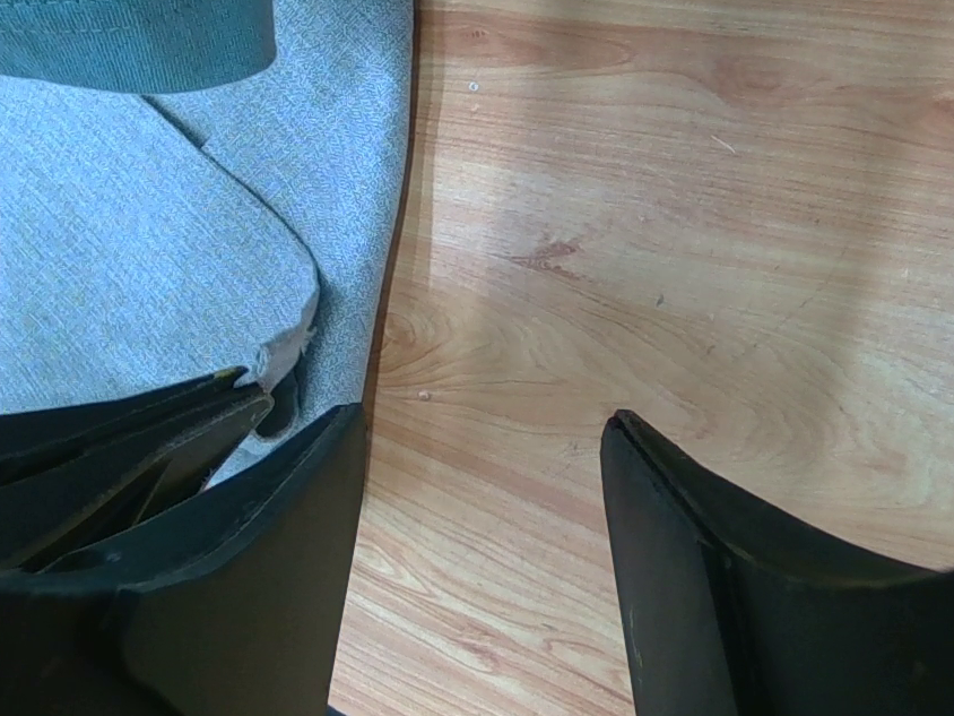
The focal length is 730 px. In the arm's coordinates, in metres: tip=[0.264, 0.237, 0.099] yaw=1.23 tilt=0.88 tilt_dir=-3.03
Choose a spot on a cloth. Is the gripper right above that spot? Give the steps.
Cloth: at (122, 13)
Where the gripper would land: (613, 368)
Gap right in the picture ≈ -0.050 m
Gap up in the picture ≈ 0.077 m
Picture right, in the arm's axes = (cos(yaw), sin(yaw)) = (cos(1.23), sin(1.23)) = (0.334, 0.942)
Picture up, in the arm's axes = (-sin(yaw), cos(yaw)) = (-0.942, 0.334)
Move = gap right · picture right + gap up · picture up = -0.050 · (0.334, 0.942) + 0.077 · (-0.942, 0.334) = (-0.089, -0.021) m
Goal = tip + move = (0.264, 0.237) + (-0.089, -0.021) = (0.175, 0.216) m
Distance to move = √((-0.089)² + (-0.021)²) = 0.091 m
Lined up (within 0.02 m)? 0.091 ≥ 0.02, so no
